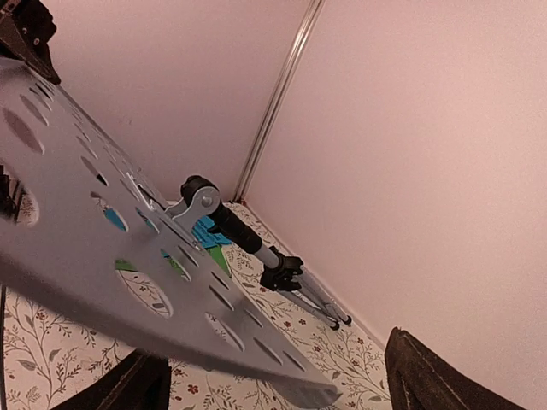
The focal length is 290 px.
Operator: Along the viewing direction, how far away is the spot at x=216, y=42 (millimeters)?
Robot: About 730 mm.
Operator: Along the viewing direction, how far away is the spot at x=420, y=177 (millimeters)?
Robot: About 588 mm.
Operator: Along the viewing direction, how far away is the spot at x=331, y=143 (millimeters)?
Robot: About 778 mm.
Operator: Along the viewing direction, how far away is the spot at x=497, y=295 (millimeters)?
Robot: About 440 mm.
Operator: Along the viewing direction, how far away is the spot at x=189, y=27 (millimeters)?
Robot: About 664 mm.
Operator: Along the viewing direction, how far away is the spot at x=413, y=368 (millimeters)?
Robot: About 74 mm.
